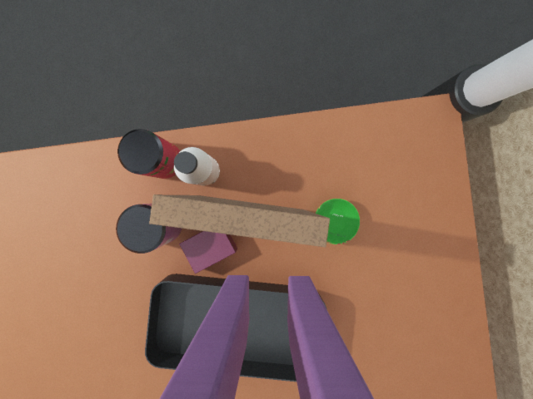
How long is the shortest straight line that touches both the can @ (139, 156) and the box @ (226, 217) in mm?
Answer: 55
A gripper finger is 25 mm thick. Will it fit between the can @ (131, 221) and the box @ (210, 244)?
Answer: No.
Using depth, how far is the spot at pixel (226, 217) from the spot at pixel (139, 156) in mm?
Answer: 201
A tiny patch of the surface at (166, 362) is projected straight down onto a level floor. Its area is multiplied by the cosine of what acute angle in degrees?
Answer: 90
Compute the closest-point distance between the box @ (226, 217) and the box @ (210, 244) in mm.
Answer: 8
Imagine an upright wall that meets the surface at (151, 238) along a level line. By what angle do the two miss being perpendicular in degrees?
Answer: 0
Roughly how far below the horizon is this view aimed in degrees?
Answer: 89
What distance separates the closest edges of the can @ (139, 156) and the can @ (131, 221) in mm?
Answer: 43
